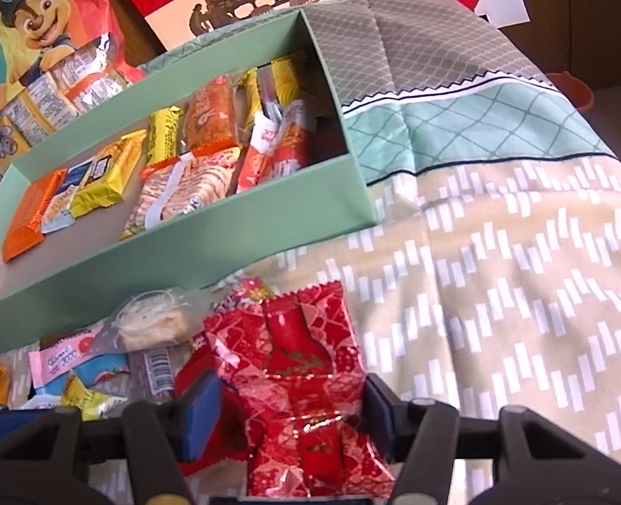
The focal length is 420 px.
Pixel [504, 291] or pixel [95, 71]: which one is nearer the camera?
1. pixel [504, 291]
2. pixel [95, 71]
1. pixel [504, 291]
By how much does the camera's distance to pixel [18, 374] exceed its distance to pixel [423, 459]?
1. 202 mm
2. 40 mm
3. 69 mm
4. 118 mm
1. 202 mm
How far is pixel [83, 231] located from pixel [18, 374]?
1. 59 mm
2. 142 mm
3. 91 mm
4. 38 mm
2. 142 mm
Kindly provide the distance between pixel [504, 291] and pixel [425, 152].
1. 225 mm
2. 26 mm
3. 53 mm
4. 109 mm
4. 109 mm
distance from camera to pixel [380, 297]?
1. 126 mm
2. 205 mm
2. 205 mm
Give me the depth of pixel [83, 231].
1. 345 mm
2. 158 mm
1. 345 mm
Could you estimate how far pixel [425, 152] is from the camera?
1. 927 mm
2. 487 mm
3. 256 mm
3. 256 mm
